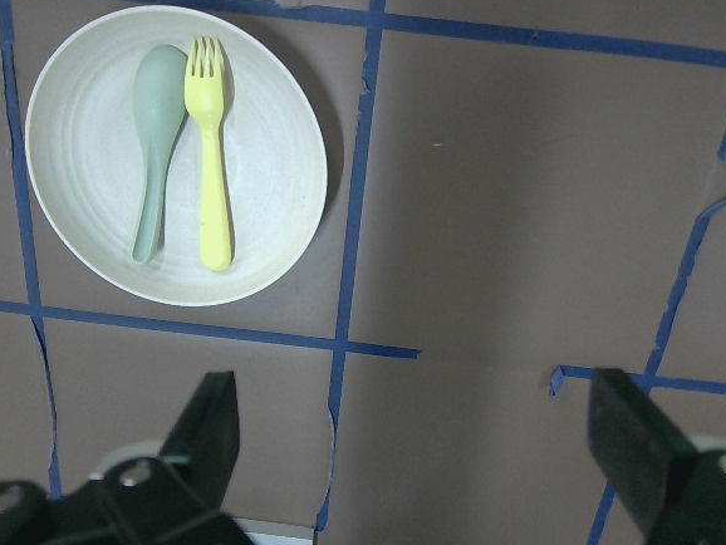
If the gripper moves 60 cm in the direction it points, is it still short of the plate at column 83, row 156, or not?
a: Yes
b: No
b: No
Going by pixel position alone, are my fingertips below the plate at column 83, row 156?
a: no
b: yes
b: yes
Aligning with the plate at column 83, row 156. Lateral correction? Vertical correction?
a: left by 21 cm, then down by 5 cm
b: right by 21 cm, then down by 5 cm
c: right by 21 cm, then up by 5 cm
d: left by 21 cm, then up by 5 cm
d: left by 21 cm, then up by 5 cm
